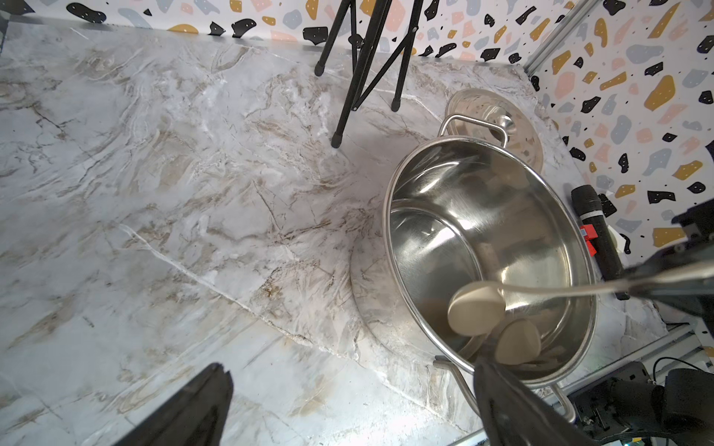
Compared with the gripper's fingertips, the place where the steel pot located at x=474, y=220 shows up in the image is higher.
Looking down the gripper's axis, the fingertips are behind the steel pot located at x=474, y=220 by 32.7cm.
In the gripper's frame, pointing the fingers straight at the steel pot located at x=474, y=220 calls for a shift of 20.8cm to the right and 8.8cm down.
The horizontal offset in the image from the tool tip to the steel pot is 20.8cm to the right.
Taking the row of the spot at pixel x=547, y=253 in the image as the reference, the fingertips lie below it.
